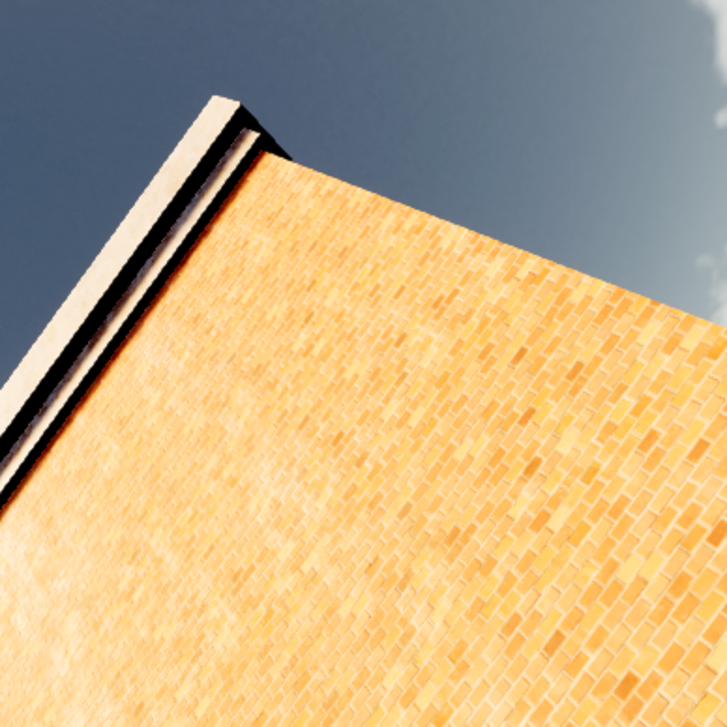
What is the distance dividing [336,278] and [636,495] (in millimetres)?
2875

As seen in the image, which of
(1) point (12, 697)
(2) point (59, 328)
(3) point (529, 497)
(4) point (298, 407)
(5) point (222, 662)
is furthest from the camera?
(2) point (59, 328)

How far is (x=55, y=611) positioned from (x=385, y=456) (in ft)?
10.8

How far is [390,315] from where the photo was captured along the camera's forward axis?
170 inches

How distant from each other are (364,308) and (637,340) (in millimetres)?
2004

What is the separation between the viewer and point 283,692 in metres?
3.39

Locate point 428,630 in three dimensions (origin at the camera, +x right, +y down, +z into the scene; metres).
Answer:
(0.35, 1.44, 3.06)

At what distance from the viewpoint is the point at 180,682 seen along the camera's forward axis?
3870 mm

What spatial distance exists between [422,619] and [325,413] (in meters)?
1.65

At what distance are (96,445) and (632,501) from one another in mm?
4808

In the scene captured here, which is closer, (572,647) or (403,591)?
(572,647)

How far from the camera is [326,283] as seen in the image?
16.0 ft

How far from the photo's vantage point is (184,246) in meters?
6.32

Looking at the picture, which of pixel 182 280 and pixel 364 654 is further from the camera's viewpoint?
pixel 182 280

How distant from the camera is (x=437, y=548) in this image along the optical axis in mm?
3265

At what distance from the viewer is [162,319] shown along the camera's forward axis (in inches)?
239

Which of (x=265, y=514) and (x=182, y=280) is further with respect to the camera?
(x=182, y=280)

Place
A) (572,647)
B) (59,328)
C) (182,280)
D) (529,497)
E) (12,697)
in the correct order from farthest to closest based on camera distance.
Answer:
1. (59,328)
2. (182,280)
3. (12,697)
4. (529,497)
5. (572,647)

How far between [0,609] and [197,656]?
8.73ft

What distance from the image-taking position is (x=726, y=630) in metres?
2.31

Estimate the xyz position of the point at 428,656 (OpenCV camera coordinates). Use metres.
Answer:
(0.34, 1.56, 3.00)

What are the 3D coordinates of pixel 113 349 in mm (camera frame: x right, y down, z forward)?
(-2482, -103, 6287)

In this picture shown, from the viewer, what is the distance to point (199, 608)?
4083 mm
